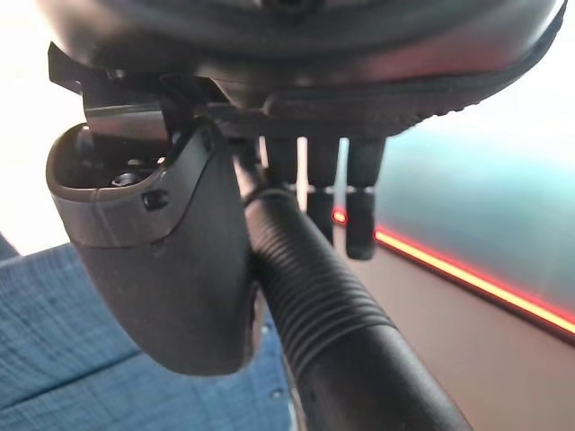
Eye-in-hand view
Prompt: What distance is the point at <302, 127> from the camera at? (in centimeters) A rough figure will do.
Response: 8 cm

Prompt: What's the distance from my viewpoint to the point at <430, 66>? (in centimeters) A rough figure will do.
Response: 5 cm

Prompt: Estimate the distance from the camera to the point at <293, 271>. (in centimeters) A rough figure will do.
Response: 7 cm

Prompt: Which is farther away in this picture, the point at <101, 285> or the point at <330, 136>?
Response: the point at <330, 136>

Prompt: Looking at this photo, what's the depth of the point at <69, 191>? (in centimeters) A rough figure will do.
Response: 5 cm

